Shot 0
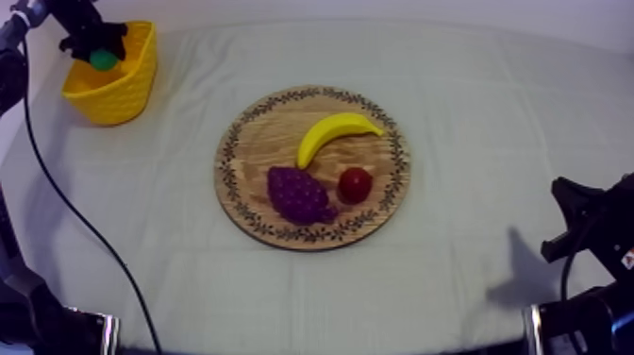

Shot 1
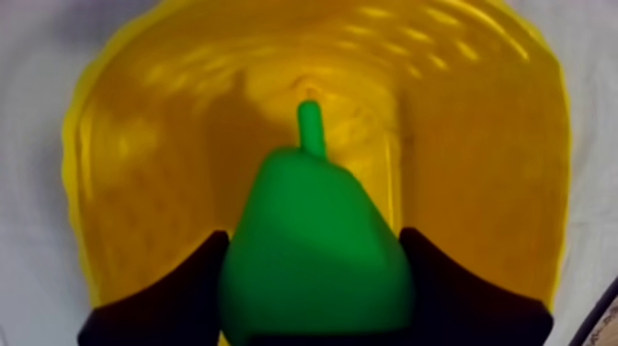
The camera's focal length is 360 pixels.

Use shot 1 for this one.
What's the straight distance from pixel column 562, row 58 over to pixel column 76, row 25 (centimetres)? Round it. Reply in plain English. Pixel column 76, row 25 lies at a distance from pixel column 562, row 58 of about 37 cm.
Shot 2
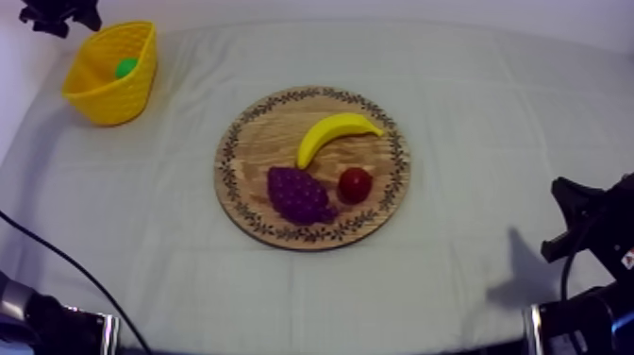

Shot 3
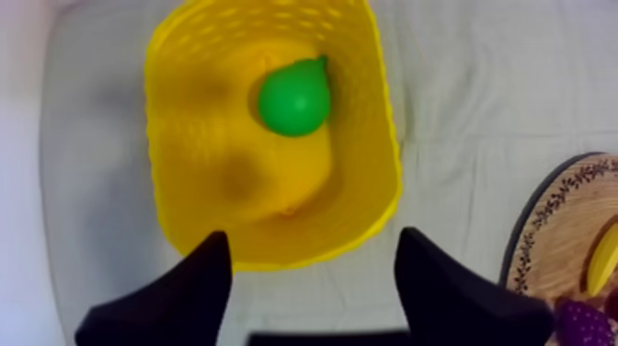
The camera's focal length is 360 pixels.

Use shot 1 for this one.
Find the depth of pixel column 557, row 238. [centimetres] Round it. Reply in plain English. Along the camera's viewing axis, pixel column 557, row 238 is 13 cm out.
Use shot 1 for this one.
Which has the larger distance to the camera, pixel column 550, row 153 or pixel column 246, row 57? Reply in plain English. Of pixel column 550, row 153 and pixel column 246, row 57, the more distant from the viewpoint is pixel column 246, row 57.
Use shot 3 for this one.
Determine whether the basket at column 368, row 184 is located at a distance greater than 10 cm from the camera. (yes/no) Yes.
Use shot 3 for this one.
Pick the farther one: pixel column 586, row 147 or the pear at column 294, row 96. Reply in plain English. Of pixel column 586, row 147 and the pear at column 294, row 96, the more remote from the camera is pixel column 586, row 147.
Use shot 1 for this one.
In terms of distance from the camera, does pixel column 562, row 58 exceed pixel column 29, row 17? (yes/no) Yes.
